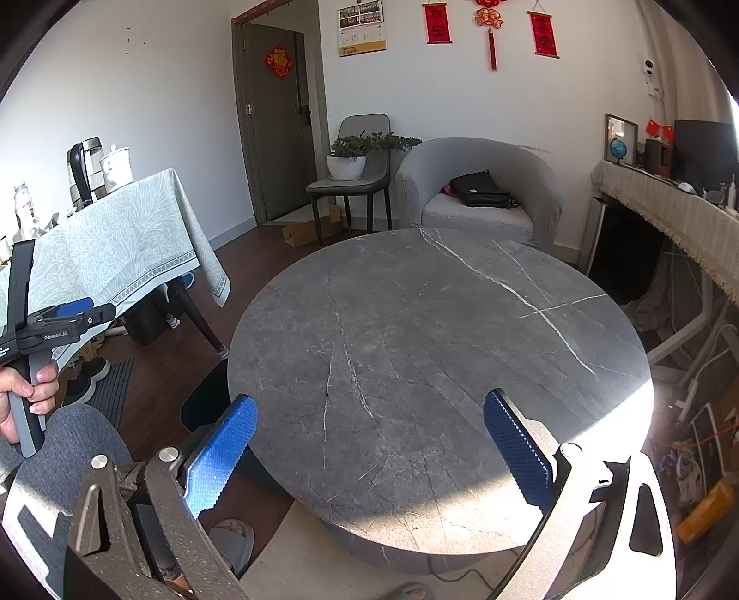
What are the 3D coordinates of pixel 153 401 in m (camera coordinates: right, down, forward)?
(-0.828, 0.348, 0.813)

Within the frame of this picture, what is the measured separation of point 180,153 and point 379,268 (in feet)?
6.850

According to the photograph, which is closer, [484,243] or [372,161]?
[484,243]

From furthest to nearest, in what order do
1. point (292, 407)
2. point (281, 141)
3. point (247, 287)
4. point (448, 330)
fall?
point (281, 141) > point (247, 287) > point (448, 330) > point (292, 407)

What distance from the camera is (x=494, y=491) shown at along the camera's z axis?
14.0cm

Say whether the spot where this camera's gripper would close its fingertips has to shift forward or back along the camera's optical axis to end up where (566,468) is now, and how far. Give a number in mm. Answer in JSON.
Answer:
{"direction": "back", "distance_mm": 72}

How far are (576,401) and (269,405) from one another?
25.6cm

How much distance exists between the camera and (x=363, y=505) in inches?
5.64

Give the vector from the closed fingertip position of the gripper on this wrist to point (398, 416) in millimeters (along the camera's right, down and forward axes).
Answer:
(20, 41, 68)

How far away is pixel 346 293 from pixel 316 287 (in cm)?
4.3

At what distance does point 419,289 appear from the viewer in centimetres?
33.6

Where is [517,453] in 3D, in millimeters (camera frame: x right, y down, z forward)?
(50, 49, 78)

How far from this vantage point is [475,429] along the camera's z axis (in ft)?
0.592

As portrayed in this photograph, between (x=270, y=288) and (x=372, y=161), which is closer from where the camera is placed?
(x=270, y=288)

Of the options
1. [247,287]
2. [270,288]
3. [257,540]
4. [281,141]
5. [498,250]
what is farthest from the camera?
[281,141]

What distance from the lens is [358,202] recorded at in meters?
1.880

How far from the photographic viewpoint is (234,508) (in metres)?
0.538

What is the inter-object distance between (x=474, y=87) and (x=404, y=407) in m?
1.738

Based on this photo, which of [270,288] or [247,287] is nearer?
[270,288]

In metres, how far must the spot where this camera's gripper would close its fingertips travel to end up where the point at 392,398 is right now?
0.089

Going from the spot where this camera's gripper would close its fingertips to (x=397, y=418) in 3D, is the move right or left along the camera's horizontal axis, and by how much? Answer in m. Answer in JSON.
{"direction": "right", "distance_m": 0.020}

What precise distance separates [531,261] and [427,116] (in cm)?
146.0

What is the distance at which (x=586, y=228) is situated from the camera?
1.253 meters

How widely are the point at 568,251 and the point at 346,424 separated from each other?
183.9 cm

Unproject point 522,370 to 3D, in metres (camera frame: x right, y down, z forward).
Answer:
(0.134, 0.052, 0.218)

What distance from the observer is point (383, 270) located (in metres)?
0.381

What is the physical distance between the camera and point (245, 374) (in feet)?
0.782
